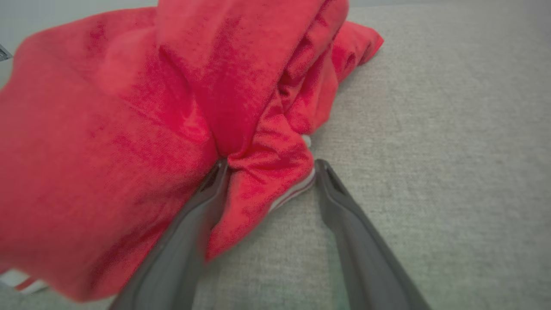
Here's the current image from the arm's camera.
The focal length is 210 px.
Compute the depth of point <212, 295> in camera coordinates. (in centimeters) 8.4 centimeters
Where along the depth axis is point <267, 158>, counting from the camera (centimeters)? 9.2 centimeters
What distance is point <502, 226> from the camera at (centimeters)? 8.3 centimeters
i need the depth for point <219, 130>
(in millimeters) 95 millimeters
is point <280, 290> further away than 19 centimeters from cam Nope
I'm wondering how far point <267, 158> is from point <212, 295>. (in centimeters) 6.1 centimeters
